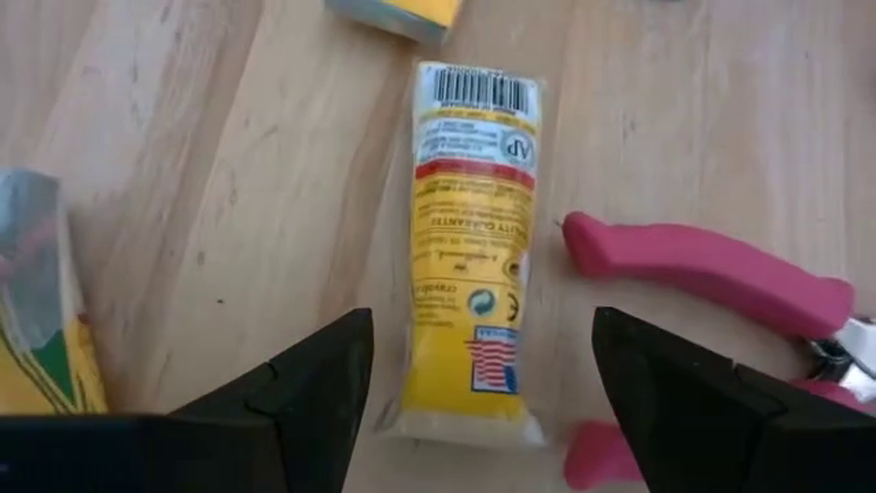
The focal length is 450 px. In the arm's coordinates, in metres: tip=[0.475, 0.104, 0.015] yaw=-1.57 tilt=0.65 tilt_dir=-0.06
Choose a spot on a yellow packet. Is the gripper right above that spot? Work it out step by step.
Yellow packet: pixel (468, 260)
Where the gripper would land: (483, 326)
Error right in the image ≈ -0.006 m
Error up in the image ≈ 0.011 m
Image right, in the arm's axes = (cos(yaw), sin(yaw)) = (cos(-1.57), sin(-1.57)) = (0.001, -1.000)
Image up, in the arm's axes = (-sin(yaw), cos(yaw)) = (1.000, 0.001)
Move = error right * image right + error up * image up = -0.006 * (0.001, -1.000) + 0.011 * (1.000, 0.001) = (0.011, 0.006) m
Target = tip + move = (0.475, 0.104) + (0.011, 0.006) = (0.486, 0.110) m
Distance to move = sqrt(0.011^2 + 0.006^2) = 0.013 m
Lined up (within 0.02 m)? 0.013 < 0.02, so yes
